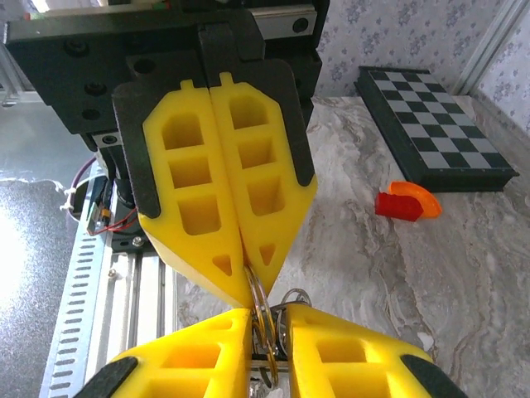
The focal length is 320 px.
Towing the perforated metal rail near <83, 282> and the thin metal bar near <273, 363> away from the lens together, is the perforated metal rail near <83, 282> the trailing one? No.
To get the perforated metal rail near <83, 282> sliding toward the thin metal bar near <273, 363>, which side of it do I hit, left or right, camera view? Left.
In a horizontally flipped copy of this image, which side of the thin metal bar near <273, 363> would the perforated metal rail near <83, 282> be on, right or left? Right.
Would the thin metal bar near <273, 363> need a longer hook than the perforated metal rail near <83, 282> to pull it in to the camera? No.
